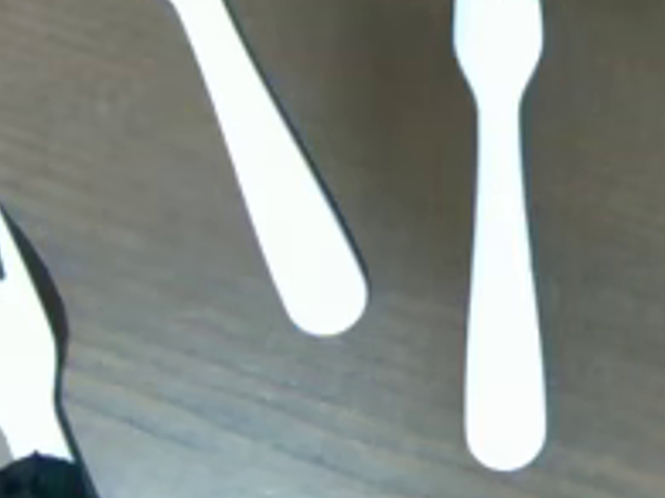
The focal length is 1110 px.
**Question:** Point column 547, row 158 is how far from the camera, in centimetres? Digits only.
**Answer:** 32.1

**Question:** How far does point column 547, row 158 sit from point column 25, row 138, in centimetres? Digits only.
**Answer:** 14.4

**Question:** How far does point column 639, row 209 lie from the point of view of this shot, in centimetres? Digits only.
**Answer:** 31.8

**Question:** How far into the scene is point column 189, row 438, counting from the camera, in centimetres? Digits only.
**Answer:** 31.9

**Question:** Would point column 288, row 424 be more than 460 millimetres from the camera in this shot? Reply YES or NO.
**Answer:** NO

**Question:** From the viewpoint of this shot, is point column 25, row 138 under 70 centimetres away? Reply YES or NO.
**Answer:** YES

